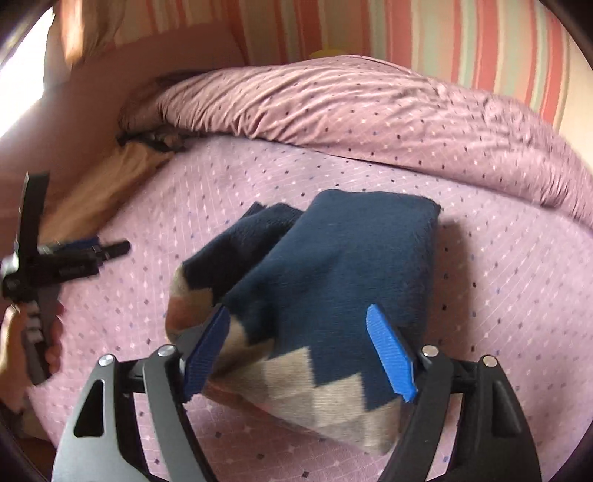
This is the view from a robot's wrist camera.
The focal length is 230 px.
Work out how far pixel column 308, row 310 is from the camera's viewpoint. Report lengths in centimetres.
Pixel column 308, row 310 sits about 19.4 centimetres away.
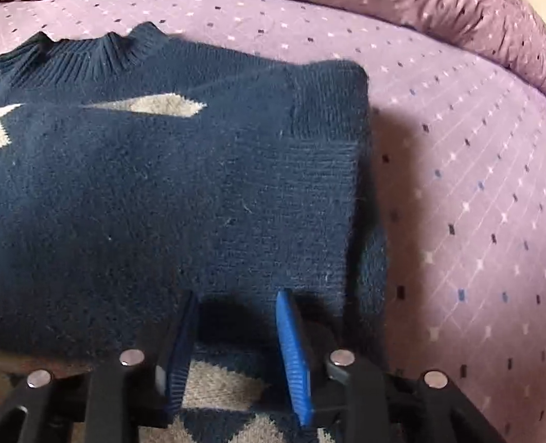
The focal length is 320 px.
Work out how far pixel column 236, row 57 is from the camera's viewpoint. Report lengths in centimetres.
Pixel column 236, row 57 sits about 22.1 centimetres away.
